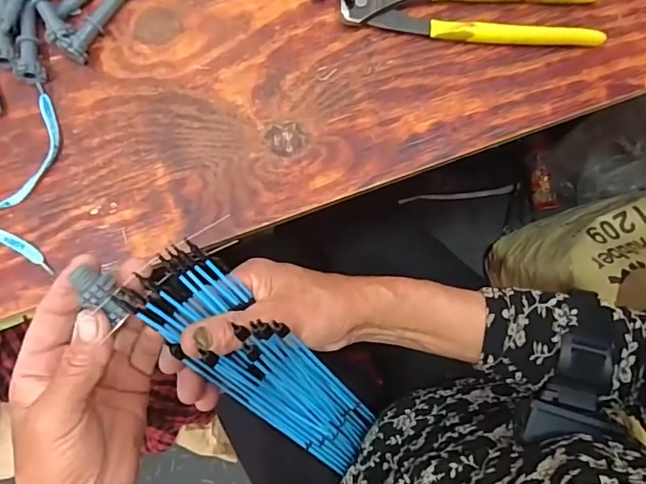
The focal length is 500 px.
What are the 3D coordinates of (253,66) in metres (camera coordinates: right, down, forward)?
(-0.053, -0.139, 0.400)

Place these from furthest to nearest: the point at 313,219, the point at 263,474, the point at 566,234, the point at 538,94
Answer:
the point at 566,234
the point at 313,219
the point at 263,474
the point at 538,94

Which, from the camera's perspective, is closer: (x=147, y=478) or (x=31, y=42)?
(x=31, y=42)

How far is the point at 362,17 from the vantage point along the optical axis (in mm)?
385

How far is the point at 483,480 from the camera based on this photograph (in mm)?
307

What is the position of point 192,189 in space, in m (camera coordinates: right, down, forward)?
(-0.097, -0.040, 0.388)

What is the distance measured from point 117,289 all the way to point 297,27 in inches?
9.71

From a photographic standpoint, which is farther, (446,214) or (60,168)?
(446,214)

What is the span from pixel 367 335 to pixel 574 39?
283 millimetres

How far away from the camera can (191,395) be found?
32.9 cm

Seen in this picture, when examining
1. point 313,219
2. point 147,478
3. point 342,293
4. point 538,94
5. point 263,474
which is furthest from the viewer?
point 147,478

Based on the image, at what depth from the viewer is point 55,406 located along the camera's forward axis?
0.904ft

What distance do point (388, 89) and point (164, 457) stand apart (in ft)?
3.26

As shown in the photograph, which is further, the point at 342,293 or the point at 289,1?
the point at 289,1

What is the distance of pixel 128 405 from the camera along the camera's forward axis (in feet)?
1.09

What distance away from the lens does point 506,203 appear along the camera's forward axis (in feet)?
3.75

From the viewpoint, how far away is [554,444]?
0.974 ft

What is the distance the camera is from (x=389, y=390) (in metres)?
0.63

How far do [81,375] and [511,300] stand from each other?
27.2cm

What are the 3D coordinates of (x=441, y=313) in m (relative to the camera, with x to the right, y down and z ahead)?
(0.082, 0.050, 0.340)

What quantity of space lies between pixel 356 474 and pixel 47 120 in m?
0.39

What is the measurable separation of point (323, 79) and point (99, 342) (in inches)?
9.65

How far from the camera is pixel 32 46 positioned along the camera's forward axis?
1.334 feet
